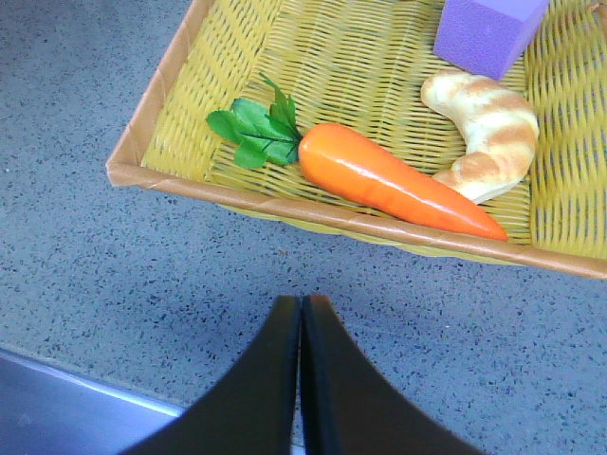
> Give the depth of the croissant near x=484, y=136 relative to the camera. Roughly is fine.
12 inches
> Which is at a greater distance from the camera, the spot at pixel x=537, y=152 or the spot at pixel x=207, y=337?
The spot at pixel x=537, y=152
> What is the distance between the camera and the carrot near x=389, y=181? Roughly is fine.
11 inches
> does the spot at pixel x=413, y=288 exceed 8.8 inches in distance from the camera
Yes
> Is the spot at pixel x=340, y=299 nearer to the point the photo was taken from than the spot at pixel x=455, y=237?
No
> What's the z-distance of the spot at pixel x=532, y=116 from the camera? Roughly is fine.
12 inches
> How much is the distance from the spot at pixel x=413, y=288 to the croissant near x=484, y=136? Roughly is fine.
4 inches
